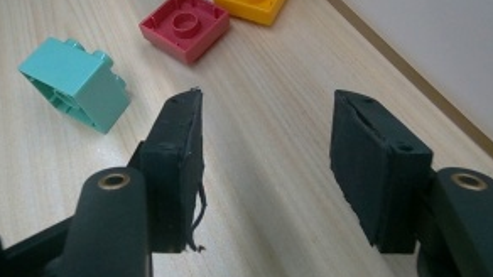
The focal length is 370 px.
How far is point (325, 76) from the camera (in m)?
0.168
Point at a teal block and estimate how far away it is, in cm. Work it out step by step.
Pixel: (71, 75)
Endpoints: (43, 43), (117, 117)
Size in the image = sqrt((117 - 43)^2 + (117 - 43)^2) = 105 px
Real size ≈ 4.3 cm
Distance = focal length * real size / size in the image = 370 * 4.3 / 105 = 15.2 cm
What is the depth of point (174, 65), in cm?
18.0
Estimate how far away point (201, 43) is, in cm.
17.3
